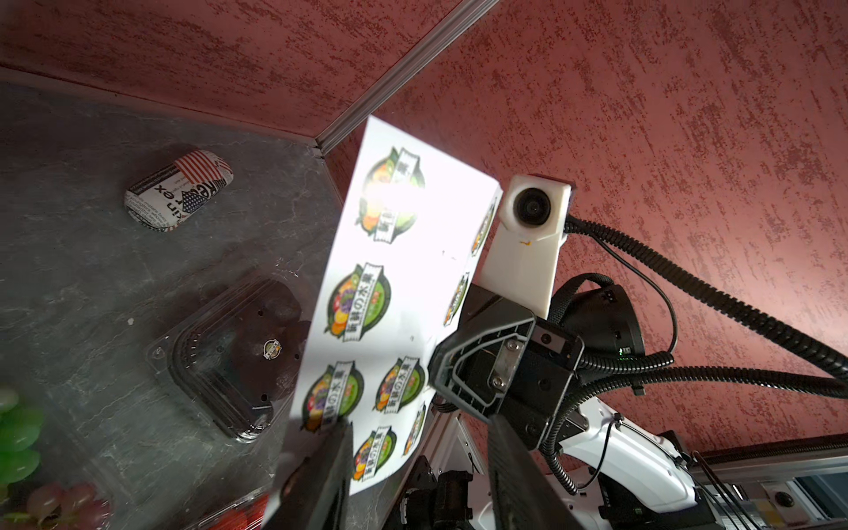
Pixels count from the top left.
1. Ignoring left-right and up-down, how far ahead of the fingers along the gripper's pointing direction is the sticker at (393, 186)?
Around 2.5 cm to go.
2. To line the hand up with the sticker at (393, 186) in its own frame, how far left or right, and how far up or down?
Move 0.8 cm to the left and 6.7 cm up.
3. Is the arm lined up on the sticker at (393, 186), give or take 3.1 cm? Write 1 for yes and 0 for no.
0
